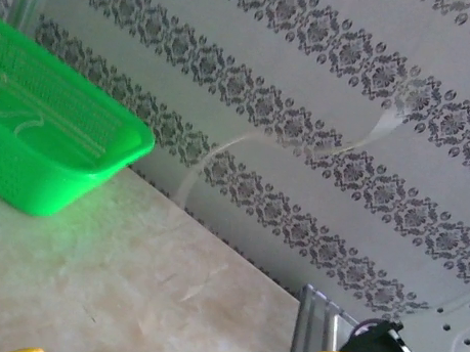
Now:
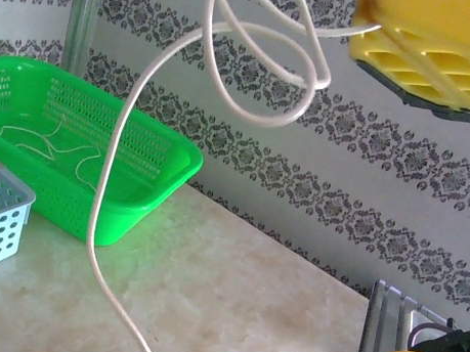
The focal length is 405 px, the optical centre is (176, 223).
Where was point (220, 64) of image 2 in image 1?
[179, 52]
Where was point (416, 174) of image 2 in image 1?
[352, 184]
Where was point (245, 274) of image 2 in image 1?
[186, 264]
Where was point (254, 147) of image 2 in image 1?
[202, 141]
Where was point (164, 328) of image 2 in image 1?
[102, 309]
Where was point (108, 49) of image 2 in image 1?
[60, 18]
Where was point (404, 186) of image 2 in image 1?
[341, 195]
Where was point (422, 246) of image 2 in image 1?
[350, 254]
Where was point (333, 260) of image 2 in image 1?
[267, 262]
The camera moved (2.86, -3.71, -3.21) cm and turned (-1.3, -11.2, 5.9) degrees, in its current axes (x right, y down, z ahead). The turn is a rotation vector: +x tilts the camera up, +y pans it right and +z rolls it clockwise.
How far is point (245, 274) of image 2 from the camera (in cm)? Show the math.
In image 1: (186, 264)
Lens distortion: small
Without the rotation = (186, 264) rotated by (1.3, 11.2, -5.9) degrees = (270, 250)
Parallax in x = 270 − 245 = 25 px
Pixels from centre = 270 − 176 = 94 px
Depth = (focal length × move right − pixels from centre × move ahead) / parallax = (405 × 2.86 − 94 × (-3.21)) / 25 = (1158.3 − (-301.74)) / 25 = 1460.04 / 25 = 58.4 cm
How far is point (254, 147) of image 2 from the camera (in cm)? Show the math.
In image 1: (202, 141)
Lens distortion: small
Without the rotation = (202, 141) rotated by (1.3, 11.2, -5.9) degrees = (274, 122)
Parallax in y = 122 − 147 = -25 px
Pixels from centre = 122 − 223 = -101 px
Depth = (focal length × move down − pixels from centre × move ahead) / parallax = (405 × (-3.71) − (-101) × (-3.21)) / (-25) = (-1502.55 − 324.21) / (-25) = -1826.76 / (-25) = 73.1 cm
